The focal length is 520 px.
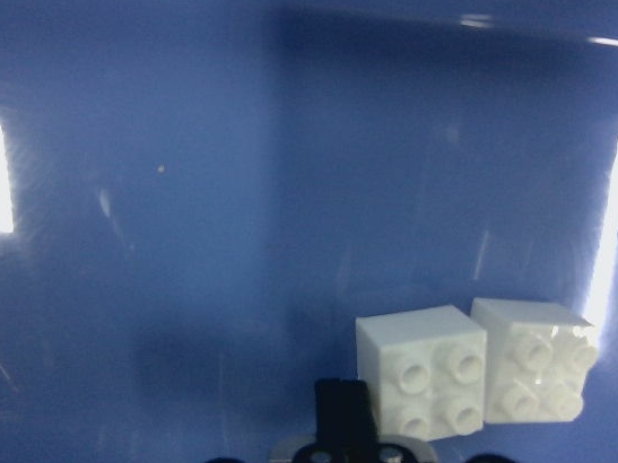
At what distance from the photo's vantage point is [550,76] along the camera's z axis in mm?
157

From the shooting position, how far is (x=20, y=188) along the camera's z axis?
0.417 ft

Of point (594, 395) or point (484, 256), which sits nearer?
point (484, 256)

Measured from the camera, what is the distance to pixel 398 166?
0.498 feet

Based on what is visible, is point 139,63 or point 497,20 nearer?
point 139,63

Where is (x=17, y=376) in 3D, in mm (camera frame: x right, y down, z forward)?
(-77, 39, 138)

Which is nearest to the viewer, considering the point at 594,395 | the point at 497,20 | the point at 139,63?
the point at 139,63

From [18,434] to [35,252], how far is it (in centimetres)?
5.2

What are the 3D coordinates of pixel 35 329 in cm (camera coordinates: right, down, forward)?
(-7.2, 2.6, 13.6)

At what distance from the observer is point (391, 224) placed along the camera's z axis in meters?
0.156

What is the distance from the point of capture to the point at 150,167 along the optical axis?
13.4 centimetres

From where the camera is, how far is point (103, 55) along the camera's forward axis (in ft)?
0.408

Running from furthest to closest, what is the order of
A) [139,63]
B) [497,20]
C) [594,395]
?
[594,395]
[497,20]
[139,63]

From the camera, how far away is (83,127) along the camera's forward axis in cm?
12.7

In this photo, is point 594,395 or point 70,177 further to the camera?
point 594,395

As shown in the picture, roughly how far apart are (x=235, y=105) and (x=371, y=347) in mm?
76

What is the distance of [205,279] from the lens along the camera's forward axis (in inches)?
5.71

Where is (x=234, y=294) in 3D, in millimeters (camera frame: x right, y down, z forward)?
(-21, 18, 148)

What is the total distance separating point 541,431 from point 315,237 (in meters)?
0.116

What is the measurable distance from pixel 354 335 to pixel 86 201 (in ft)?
0.282

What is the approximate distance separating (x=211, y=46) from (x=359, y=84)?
4.1 cm

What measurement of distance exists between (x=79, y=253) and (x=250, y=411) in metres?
0.068

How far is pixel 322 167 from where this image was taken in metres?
0.146
